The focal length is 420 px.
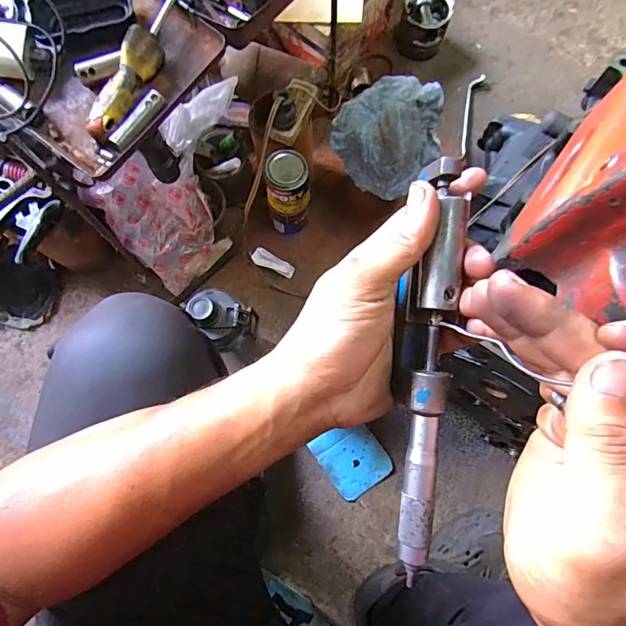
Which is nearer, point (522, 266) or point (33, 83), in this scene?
point (522, 266)

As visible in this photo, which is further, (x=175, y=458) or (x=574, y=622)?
(x=175, y=458)

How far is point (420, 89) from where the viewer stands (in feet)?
1.99

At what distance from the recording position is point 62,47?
44.6cm

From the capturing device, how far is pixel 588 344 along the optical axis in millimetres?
152

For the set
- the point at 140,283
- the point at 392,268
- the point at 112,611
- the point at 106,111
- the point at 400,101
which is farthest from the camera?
the point at 140,283

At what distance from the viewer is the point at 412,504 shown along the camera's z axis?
0.22 metres

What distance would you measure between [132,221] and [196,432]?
0.54m

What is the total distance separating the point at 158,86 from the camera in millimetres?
461

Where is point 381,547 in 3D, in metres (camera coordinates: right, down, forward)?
(0.106, 0.369, 0.647)

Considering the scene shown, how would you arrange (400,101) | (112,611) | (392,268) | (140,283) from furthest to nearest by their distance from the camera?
(140,283), (400,101), (112,611), (392,268)

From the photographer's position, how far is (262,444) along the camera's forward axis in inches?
8.98

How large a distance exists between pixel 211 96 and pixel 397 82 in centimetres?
28.7

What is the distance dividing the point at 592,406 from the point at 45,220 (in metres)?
0.70

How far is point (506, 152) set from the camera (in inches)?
28.72

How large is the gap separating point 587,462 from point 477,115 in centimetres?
88.4

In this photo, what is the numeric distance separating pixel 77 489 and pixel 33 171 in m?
0.42

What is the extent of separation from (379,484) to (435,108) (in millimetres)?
568

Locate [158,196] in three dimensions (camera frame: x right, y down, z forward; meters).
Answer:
(-0.246, -0.182, 0.676)

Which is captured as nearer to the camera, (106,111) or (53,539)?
(53,539)

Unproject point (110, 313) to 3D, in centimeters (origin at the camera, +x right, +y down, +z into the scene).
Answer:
(-15.2, 0.1, 31.4)

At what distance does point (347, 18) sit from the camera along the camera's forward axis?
0.71m

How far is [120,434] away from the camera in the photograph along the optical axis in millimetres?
244
